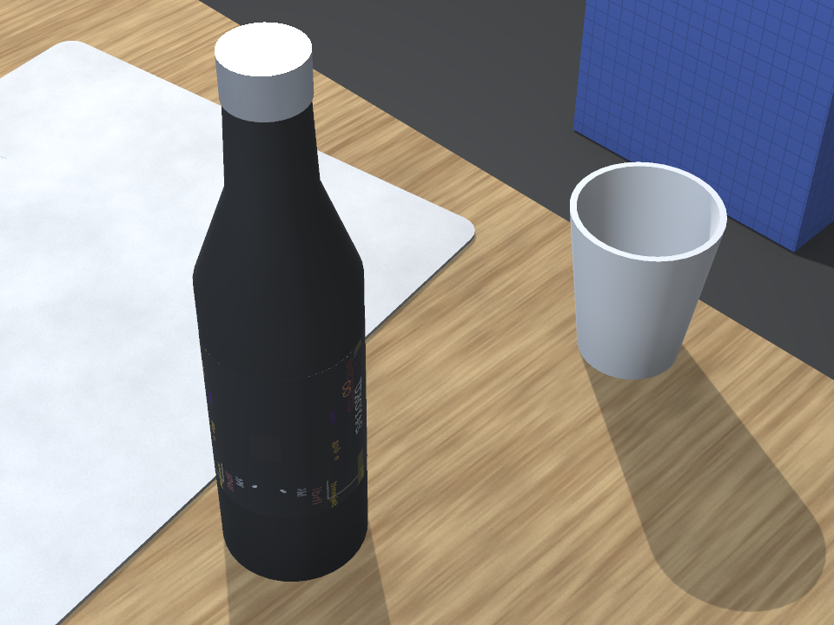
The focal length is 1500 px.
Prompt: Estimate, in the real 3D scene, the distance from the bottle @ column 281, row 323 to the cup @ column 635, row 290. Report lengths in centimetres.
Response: about 19.2 centimetres

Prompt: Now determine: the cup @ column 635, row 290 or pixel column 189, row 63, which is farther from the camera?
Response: pixel column 189, row 63

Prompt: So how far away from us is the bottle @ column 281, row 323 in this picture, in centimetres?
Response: about 50.4 centimetres

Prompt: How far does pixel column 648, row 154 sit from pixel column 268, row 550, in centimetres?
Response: about 153.6 centimetres

